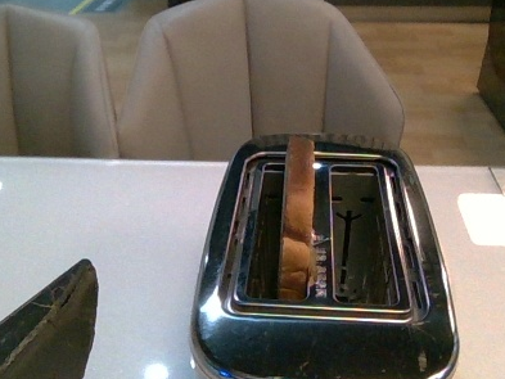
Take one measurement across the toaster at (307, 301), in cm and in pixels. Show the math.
Physical size: about 14.7 cm
Edges: (194, 301), (450, 301)
Size in the image = 450 - 194 = 256 px
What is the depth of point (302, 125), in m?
0.945
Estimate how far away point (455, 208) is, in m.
0.668
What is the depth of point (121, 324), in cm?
51.6
